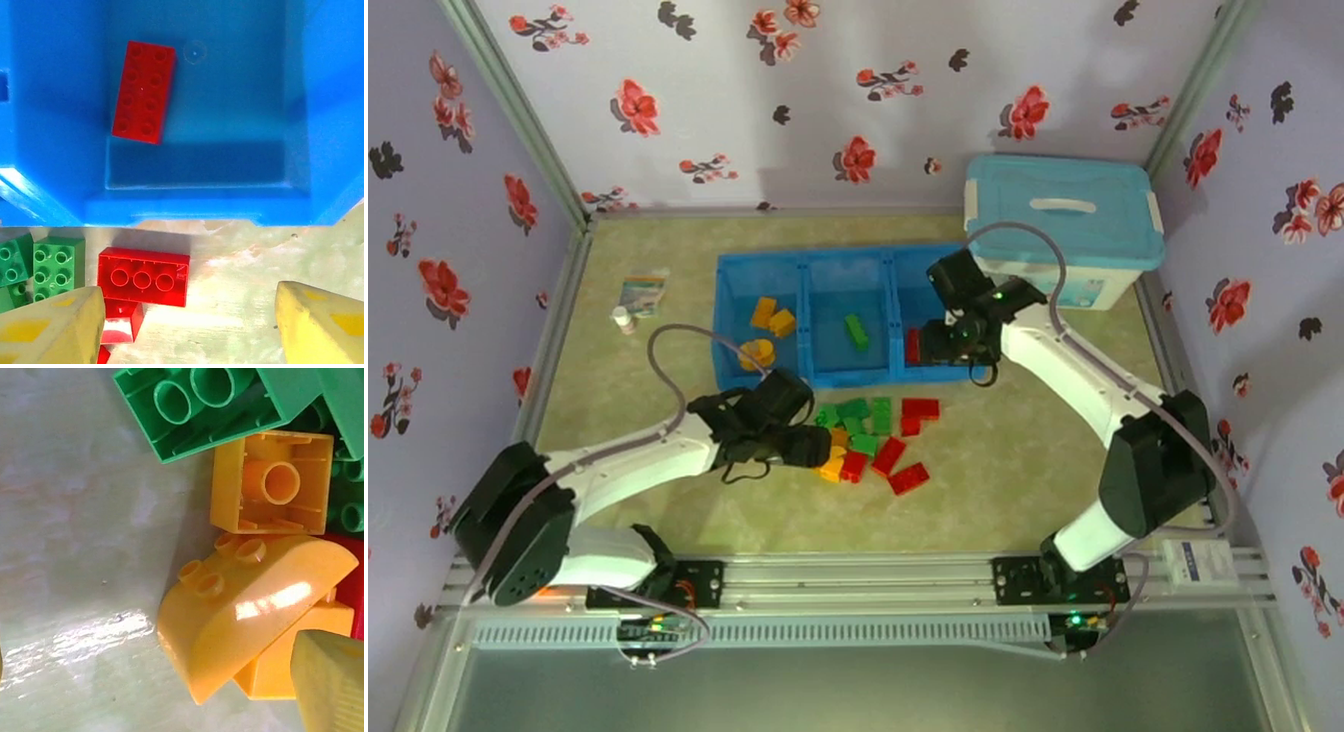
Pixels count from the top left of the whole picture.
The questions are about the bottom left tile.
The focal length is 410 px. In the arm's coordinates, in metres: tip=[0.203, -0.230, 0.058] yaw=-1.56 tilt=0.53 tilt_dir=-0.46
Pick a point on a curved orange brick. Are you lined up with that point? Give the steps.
Curved orange brick: pixel (251, 606)
Going straight down, the gripper lands at: (112, 578)
Error right in the image ~ 0.033 m
Error up in the image ~ -0.002 m
Image right, in the arm's axes = (cos(yaw), sin(yaw)) = (cos(-1.56), sin(-1.56)) = (0.011, -1.000)
Image up, in the arm's axes = (-sin(yaw), cos(yaw)) = (1.000, 0.011)
Move = error right * image right + error up * image up = 0.033 * (0.011, -1.000) + (-0.002) * (1.000, 0.011) = (-0.002, -0.033) m
New position = tip + move = (0.203, -0.230) + (-0.002, -0.033) = (0.201, -0.263) m
Distance to move = sqrt((-0.002)**2 + (-0.033)**2) = 0.033 m
Lined up (within 0.02 m)? 0.033 >= 0.02, so no
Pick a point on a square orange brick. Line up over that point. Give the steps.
Square orange brick: pixel (271, 480)
Going straight down, the gripper lands at: (112, 578)
Error right in the image ~ 0.047 m
Error up in the image ~ 0.033 m
Image right, in the arm's axes = (cos(yaw), sin(yaw)) = (cos(-1.56), sin(-1.56)) = (0.011, -1.000)
Image up, in the arm's axes = (-sin(yaw), cos(yaw)) = (1.000, 0.011)
Move = error right * image right + error up * image up = 0.047 * (0.011, -1.000) + 0.033 * (1.000, 0.011) = (0.034, -0.047) m
New position = tip + move = (0.203, -0.230) + (0.034, -0.047) = (0.237, -0.277) m
Distance to move = sqrt(0.034**2 + (-0.047)**2) = 0.058 m
Already lined up (within 0.02 m)? 0.058 >= 0.02, so no
